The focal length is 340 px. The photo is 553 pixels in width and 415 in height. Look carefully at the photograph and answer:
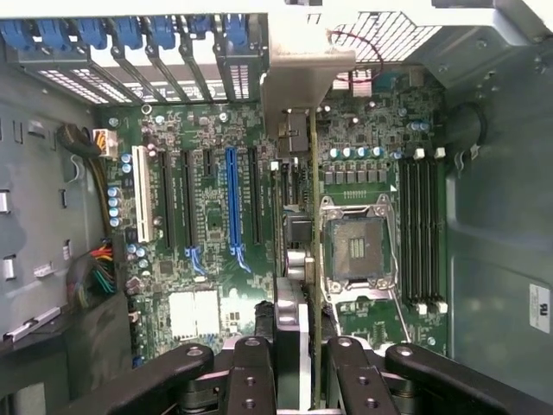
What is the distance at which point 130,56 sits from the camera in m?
0.205

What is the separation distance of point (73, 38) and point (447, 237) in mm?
342

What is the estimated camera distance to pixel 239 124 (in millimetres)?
316

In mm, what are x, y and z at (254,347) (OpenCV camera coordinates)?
(-7, 42, 105)

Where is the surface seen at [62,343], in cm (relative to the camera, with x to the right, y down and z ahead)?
(-12.9, 8.0, 20.3)

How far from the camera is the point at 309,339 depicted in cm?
11.8

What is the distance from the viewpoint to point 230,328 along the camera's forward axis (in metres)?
0.325

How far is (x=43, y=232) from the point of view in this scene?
0.753 ft

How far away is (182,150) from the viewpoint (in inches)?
12.31

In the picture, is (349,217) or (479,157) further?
(349,217)

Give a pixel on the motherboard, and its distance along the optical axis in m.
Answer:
(207, 224), 0.319 m

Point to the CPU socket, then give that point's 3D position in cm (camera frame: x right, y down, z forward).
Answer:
(355, 251), at (7.7, 3.8, 32.8)

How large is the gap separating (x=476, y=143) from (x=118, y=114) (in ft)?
1.031

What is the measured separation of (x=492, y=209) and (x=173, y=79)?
0.266 m

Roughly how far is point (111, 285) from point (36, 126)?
0.456ft

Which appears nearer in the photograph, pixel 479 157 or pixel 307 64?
pixel 307 64

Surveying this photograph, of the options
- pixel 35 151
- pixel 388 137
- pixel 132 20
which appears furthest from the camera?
pixel 388 137

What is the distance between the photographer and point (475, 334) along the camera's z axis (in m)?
0.298

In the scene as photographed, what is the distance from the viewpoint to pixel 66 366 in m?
0.204
